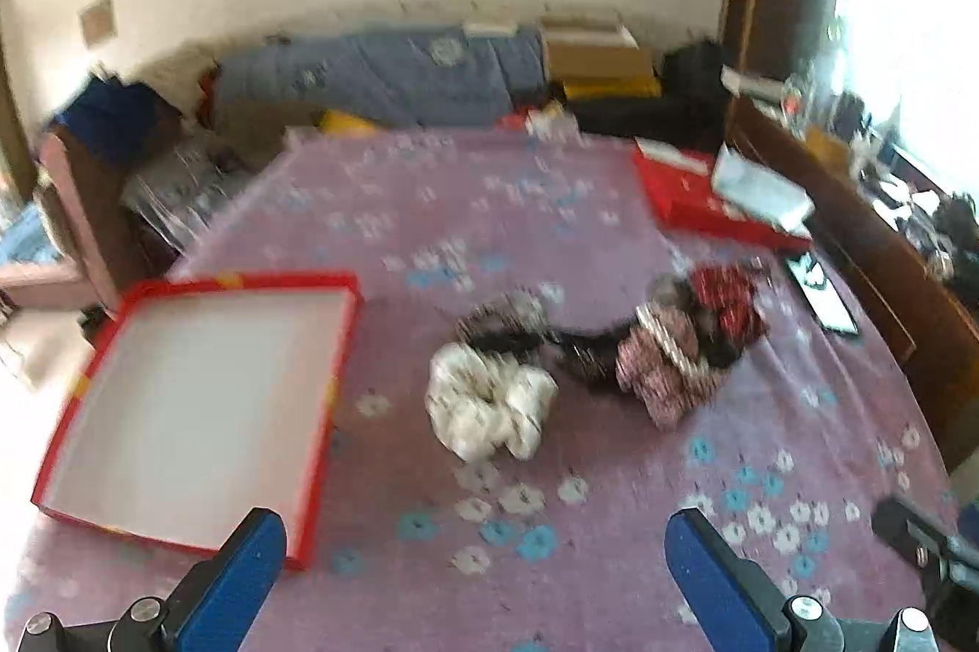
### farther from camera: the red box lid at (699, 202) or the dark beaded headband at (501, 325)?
It would be the red box lid.

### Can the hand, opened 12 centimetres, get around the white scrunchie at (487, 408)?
Yes.

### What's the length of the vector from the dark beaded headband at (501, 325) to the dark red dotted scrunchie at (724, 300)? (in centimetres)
Just about 18.9 centimetres.

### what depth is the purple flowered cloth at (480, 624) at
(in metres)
0.231 metres from the camera.

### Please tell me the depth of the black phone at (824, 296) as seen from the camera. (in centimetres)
Around 43.6 centimetres.

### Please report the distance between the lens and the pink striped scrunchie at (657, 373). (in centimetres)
Somewhere near 29.8 centimetres.

